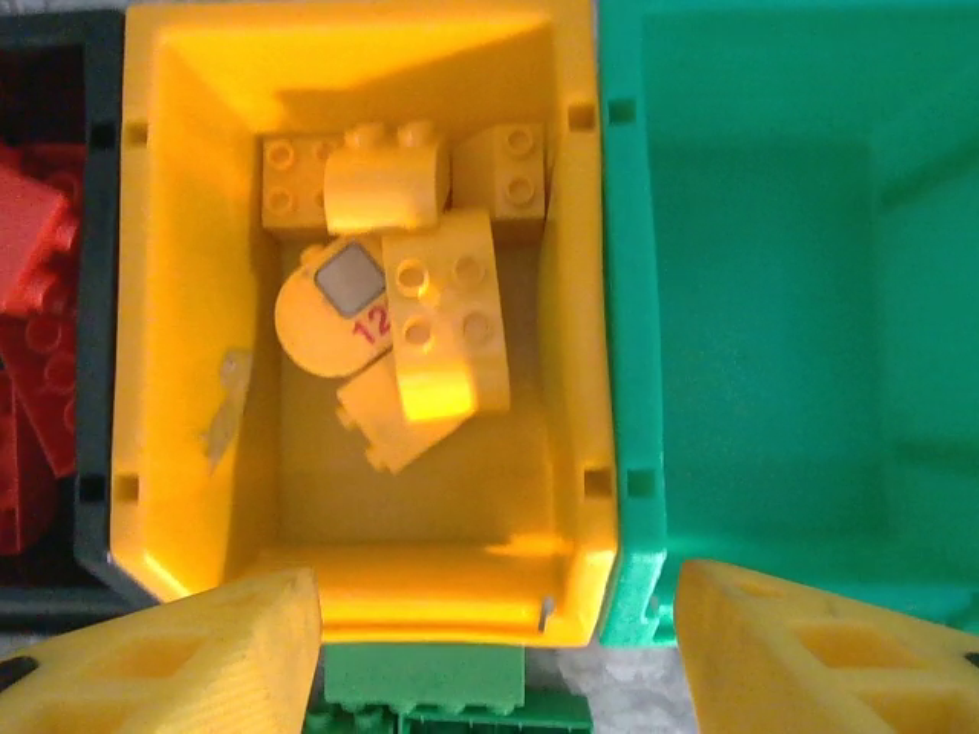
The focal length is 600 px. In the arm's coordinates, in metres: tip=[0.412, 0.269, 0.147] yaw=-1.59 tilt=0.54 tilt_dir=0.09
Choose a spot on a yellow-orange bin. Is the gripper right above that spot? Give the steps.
Yellow-orange bin: at (484, 543)
Spot straight below the gripper: (520, 498)
Offset right in the picture ~ -0.014 m
Offset up in the picture ~ -0.016 m
Picture right, in the arm's axes = (cos(yaw), sin(yaw)) = (cos(-1.59), sin(-1.59)) = (-0.019, -1.000)
Picture up, in the arm's axes = (-sin(yaw), cos(yaw)) = (1.000, -0.019)
Move = offset right * picture right + offset up * picture up = -0.014 * (-0.019, -1.000) + (-0.016) * (1.000, -0.019) = (-0.016, 0.014) m
Target = tip + move = (0.412, 0.269) + (-0.016, 0.014) = (0.396, 0.283) m
Length of the move = sqrt((-0.016)**2 + 0.014**2) = 0.021 m
Lined up (within 0.02 m)? 0.021 >= 0.02, so no
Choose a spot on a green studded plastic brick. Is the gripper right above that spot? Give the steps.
Green studded plastic brick: at (400, 676)
Spot straight below the gripper: (520, 498)
Offset right in the picture ~ -0.038 m
Offset up in the picture ~ -0.052 m
Picture right, in the arm's axes = (cos(yaw), sin(yaw)) = (cos(-1.59), sin(-1.59)) = (-0.019, -1.000)
Picture up, in the arm's axes = (-sin(yaw), cos(yaw)) = (1.000, -0.019)
Move = offset right * picture right + offset up * picture up = -0.038 * (-0.019, -1.000) + (-0.052) * (1.000, -0.019) = (-0.051, 0.039) m
Target = tip + move = (0.412, 0.269) + (-0.051, 0.039) = (0.361, 0.308) m
Length of the move = sqrt((-0.051)**2 + 0.039**2) = 0.064 m
Lined up (within 0.02 m)? 0.064 >= 0.02, so no
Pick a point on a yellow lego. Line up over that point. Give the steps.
Yellow lego: at (439, 271)
Spot straight below the gripper: (520, 498)
Offset right in the picture ~ -0.019 m
Offset up in the picture ~ 0.070 m
Picture right, in the arm's axes = (cos(yaw), sin(yaw)) = (cos(-1.59), sin(-1.59)) = (-0.019, -1.000)
Picture up, in the arm's axes = (-sin(yaw), cos(yaw)) = (1.000, -0.019)
Move = offset right * picture right + offset up * picture up = -0.019 * (-0.019, -1.000) + 0.070 * (1.000, -0.019) = (0.070, 0.018) m
Target = tip + move = (0.412, 0.269) + (0.070, 0.018) = (0.482, 0.287) m
Length of the move = sqrt(0.070**2 + 0.018**2) = 0.072 m
Lined up before the move (within 0.02 m)? 0.072 >= 0.02, so no
